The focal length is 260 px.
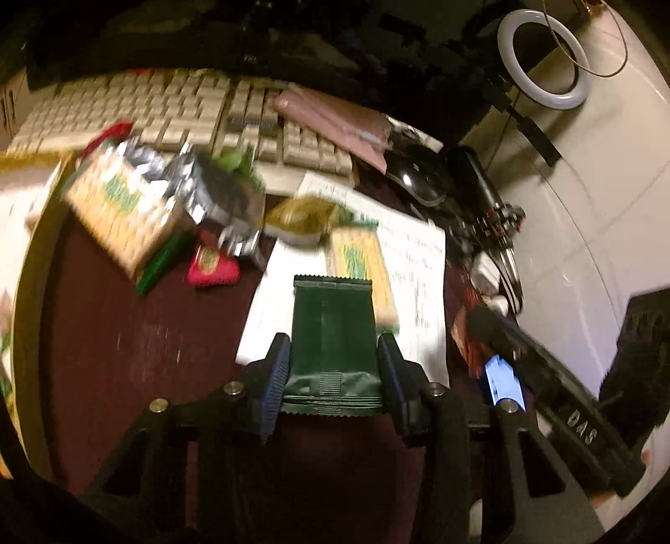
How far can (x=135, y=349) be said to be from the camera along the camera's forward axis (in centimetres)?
11.3

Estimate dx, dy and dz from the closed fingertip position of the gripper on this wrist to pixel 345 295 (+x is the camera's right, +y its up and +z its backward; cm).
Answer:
(0.7, 2.6, -0.3)

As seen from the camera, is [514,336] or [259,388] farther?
[514,336]

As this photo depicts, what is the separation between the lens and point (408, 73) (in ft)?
0.84

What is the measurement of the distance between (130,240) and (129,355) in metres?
0.07

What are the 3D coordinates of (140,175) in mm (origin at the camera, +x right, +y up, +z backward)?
(-124, 66, -123)

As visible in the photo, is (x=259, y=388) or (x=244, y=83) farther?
(x=244, y=83)

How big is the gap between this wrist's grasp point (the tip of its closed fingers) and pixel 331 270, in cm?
7.0

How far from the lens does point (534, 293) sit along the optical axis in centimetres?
27.3

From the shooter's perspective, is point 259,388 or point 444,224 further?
point 444,224

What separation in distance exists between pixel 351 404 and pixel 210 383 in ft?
0.27

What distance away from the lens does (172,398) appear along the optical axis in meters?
0.11

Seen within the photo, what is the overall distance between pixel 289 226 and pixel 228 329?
0.271 feet

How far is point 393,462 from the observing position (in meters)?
0.14

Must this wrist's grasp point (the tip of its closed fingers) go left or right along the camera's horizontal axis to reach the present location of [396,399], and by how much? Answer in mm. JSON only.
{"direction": "right", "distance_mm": 22}

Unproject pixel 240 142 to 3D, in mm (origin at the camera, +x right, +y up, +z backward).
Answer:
(-83, 123, -201)

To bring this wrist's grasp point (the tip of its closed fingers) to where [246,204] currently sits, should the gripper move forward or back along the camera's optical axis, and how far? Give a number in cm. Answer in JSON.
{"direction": "forward", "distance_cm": 3.1}

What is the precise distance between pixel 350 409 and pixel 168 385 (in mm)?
100

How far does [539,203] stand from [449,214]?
0.15 m

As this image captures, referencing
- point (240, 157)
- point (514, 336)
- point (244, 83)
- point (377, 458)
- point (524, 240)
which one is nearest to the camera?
point (514, 336)

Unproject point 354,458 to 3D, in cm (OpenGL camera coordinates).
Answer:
(1.4, -11.5, -13.4)

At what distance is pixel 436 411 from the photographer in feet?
0.21

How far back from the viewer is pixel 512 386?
0.716ft

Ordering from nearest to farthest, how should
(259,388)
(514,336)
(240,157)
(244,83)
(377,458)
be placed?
1. (259,388)
2. (514,336)
3. (377,458)
4. (240,157)
5. (244,83)

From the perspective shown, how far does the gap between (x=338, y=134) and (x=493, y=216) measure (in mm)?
201

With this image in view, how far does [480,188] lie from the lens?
0.956 feet

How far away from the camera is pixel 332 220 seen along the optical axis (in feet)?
0.62
